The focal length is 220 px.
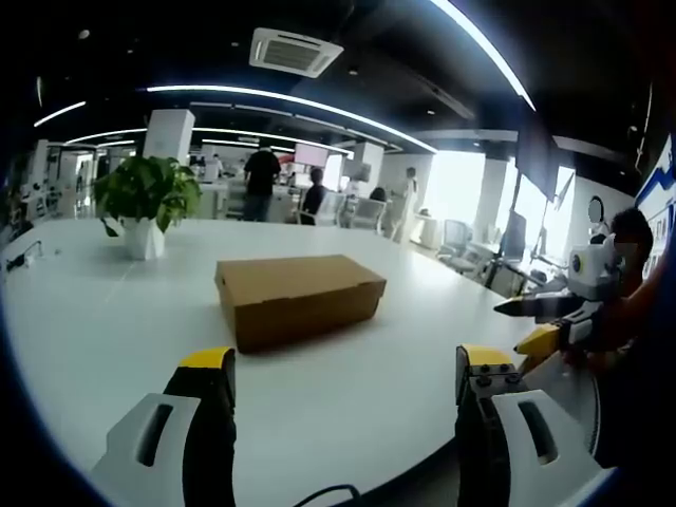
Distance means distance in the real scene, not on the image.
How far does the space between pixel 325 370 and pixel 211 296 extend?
0.948 ft

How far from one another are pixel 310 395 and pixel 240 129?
670.0 cm

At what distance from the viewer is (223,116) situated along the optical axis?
4.504 m

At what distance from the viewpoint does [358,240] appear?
116.8 cm

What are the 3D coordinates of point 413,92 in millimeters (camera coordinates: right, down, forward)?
(1161, -2762, 3019)

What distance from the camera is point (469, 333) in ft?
1.468

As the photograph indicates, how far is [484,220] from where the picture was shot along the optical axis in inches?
164.28

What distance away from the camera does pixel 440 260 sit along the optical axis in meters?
2.717

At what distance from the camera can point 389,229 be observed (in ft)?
12.927

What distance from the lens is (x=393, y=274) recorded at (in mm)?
765

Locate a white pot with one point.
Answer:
(145, 240)

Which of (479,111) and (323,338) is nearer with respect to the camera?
(323,338)

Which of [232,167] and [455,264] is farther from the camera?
[232,167]

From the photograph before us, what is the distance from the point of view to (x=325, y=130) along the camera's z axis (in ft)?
19.221

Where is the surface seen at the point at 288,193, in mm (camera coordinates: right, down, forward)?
(-881, -884, 3252)

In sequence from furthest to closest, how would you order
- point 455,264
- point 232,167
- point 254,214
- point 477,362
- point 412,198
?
1. point 232,167
2. point 412,198
3. point 254,214
4. point 455,264
5. point 477,362

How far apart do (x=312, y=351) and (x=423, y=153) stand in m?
6.382

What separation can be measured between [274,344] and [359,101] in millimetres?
4759
